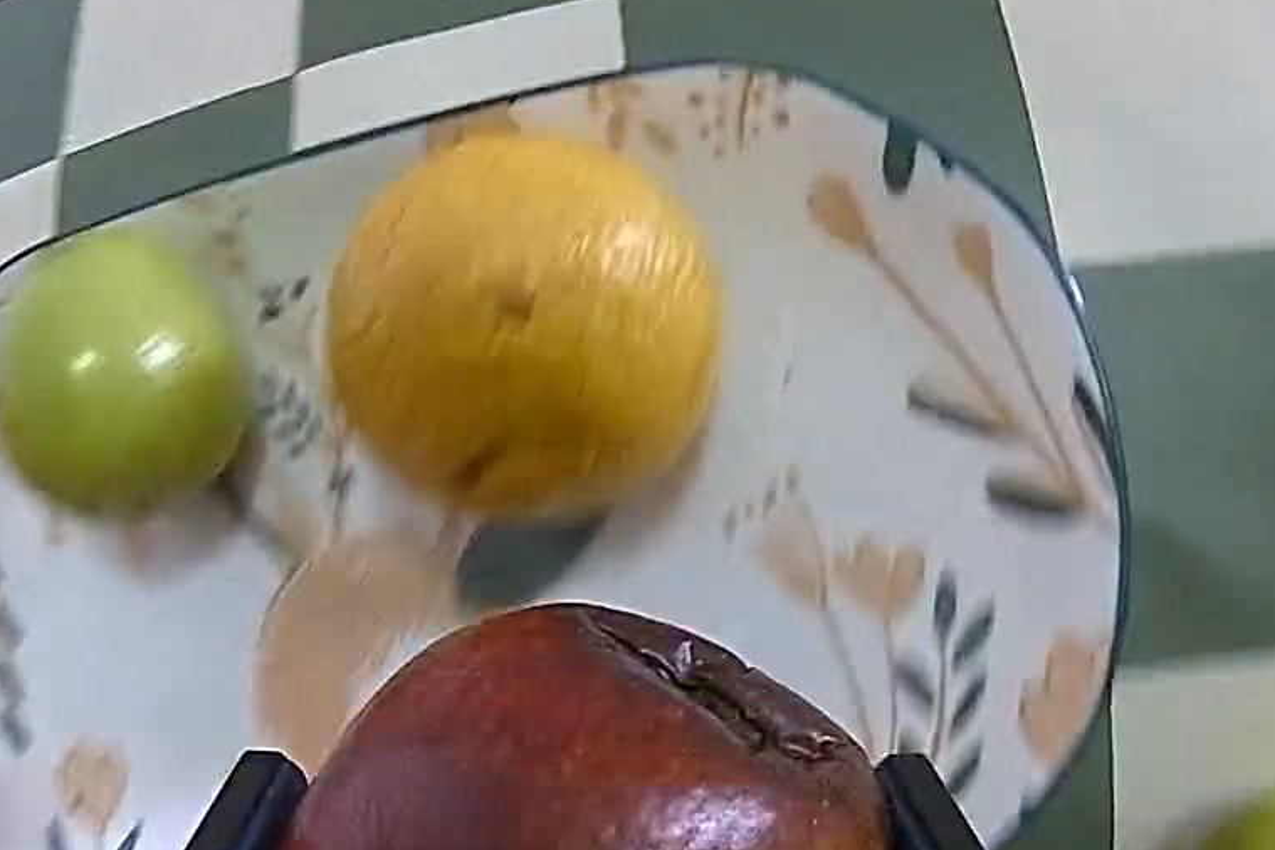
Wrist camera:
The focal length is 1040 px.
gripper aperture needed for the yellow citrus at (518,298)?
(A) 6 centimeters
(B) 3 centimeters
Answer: (A) 6 centimeters
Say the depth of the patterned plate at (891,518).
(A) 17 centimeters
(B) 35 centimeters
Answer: (A) 17 centimeters
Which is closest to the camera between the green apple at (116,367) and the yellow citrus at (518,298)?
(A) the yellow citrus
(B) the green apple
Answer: (A) the yellow citrus
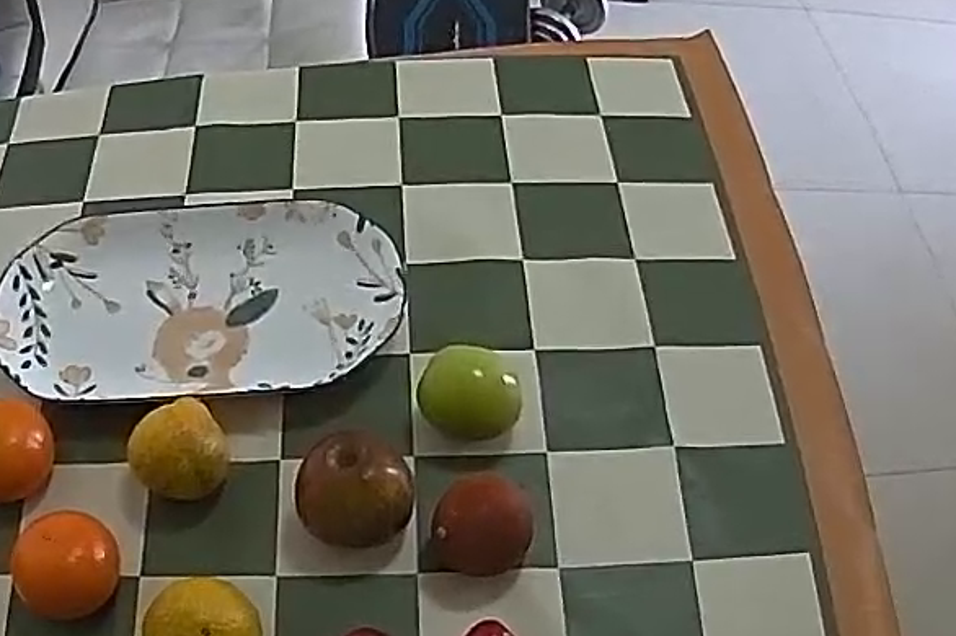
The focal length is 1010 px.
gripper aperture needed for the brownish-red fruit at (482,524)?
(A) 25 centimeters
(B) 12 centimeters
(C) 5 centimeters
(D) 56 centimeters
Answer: (C) 5 centimeters
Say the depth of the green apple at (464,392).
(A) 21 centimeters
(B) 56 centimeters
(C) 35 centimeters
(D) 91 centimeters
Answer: (B) 56 centimeters
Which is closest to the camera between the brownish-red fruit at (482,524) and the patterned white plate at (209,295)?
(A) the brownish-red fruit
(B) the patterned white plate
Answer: (A) the brownish-red fruit
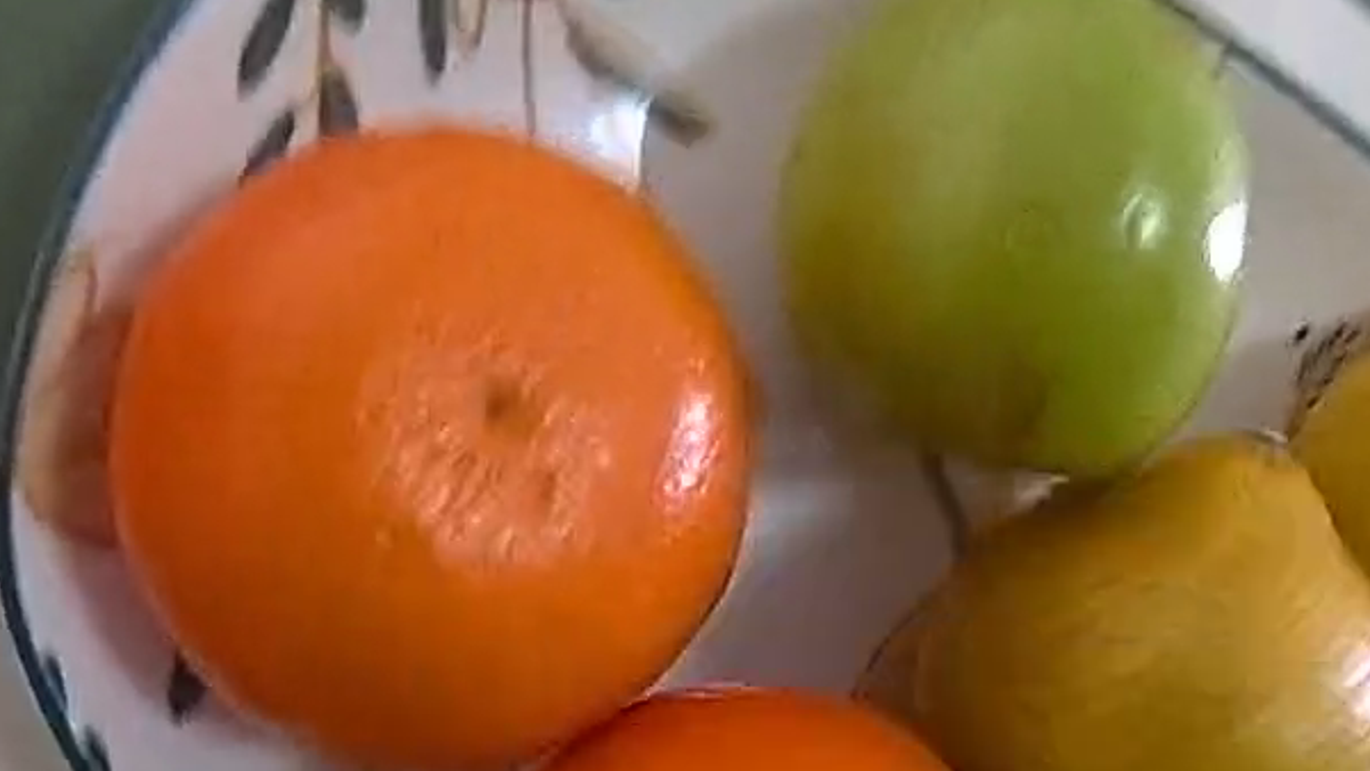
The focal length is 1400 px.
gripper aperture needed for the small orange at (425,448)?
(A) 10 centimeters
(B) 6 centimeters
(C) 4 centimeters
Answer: (B) 6 centimeters
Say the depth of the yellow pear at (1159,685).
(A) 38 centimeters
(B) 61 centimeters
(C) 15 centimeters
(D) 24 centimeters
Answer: (C) 15 centimeters
